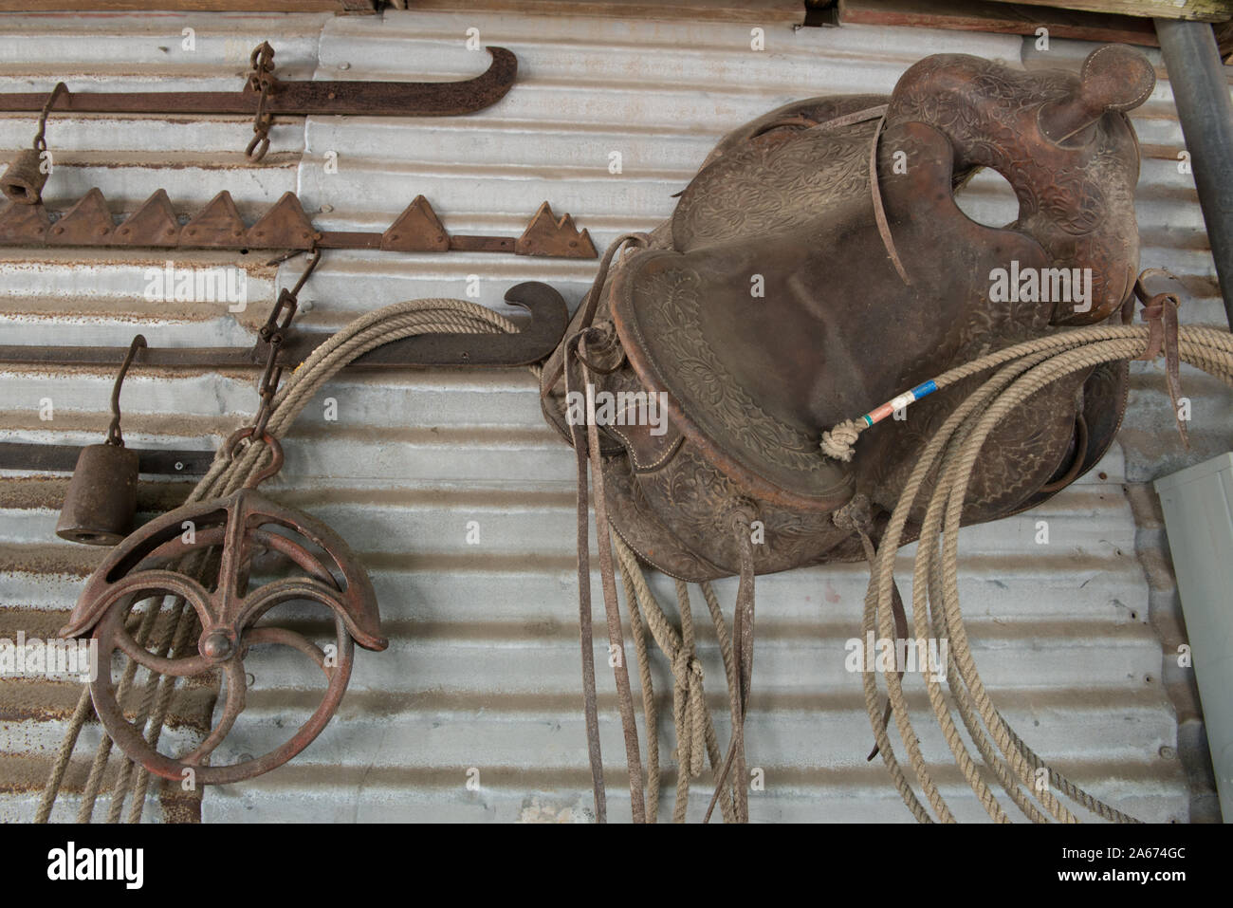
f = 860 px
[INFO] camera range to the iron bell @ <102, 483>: 96.0 cm
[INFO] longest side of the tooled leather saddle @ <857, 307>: 65.4 cm
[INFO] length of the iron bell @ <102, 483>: 24.1 cm
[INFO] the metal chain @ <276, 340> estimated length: 23.4 cm
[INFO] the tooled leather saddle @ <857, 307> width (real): 44.4 cm
